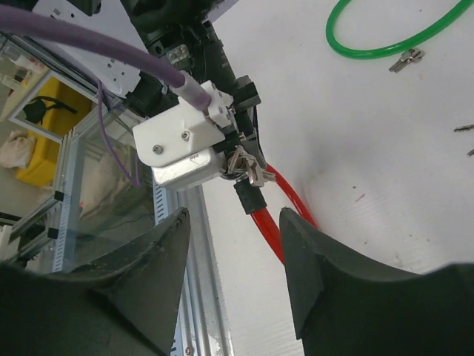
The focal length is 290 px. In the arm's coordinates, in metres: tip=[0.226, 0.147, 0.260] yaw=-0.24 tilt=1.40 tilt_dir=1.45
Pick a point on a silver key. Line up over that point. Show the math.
Silver key: pixel (412, 55)
Spot straight below the gripper: (356, 277)
Gap right in the picture ≈ 0.126 m
Gap up in the picture ≈ 0.278 m
Picture right, in the arm's axes = (cos(yaw), sin(yaw)) = (cos(-0.24), sin(-0.24)) = (0.971, -0.238)
Picture up, in the arm's axes = (-sin(yaw), cos(yaw)) = (0.238, 0.971)
Move = gap right × picture right + gap up × picture up = 0.126 × (0.971, -0.238) + 0.278 × (0.238, 0.971) = (0.189, 0.240) m
Target = tip + move = (0.226, 0.147) + (0.189, 0.240) = (0.415, 0.387) m
Length of the move = √(0.189² + 0.240²) = 0.305 m
Lined up already (within 0.02 m)? 0.305 ≥ 0.02, so no
